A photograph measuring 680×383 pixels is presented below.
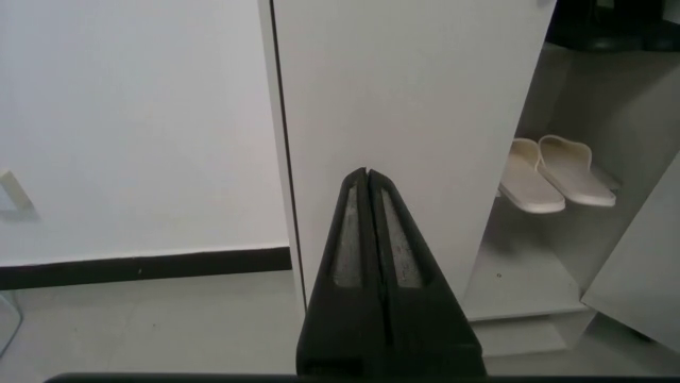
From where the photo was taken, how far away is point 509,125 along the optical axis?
12.44 inches

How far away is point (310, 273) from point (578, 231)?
0.429 meters

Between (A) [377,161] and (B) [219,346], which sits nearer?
(A) [377,161]

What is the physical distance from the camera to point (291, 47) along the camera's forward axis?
249 mm

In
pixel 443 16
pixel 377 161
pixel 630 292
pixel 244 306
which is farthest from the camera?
pixel 244 306

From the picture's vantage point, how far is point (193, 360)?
594 millimetres

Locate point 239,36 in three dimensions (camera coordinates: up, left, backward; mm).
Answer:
(215, 135, -481)

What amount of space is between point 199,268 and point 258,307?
0.505 ft

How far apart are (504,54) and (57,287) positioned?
0.887m

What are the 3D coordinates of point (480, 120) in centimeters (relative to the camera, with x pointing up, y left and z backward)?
(6.4, -12.5, -30.9)

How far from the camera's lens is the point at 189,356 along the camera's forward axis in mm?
599

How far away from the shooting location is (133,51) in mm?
482

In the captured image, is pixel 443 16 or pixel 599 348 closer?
pixel 443 16

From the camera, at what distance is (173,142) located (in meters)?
0.564

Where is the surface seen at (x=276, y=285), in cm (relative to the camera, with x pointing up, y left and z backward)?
(-18.6, 12.6, -71.6)

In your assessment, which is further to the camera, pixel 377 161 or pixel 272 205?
pixel 272 205

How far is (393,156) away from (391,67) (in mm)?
80

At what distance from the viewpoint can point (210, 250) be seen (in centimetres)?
70.2

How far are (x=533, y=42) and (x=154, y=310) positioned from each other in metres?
0.732

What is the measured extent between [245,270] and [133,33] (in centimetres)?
46.4

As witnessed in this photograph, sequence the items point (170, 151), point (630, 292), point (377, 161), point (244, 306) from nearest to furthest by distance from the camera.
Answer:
point (377, 161) < point (630, 292) < point (170, 151) < point (244, 306)

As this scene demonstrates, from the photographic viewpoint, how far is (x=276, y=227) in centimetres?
68.5

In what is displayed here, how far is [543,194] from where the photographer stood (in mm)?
416
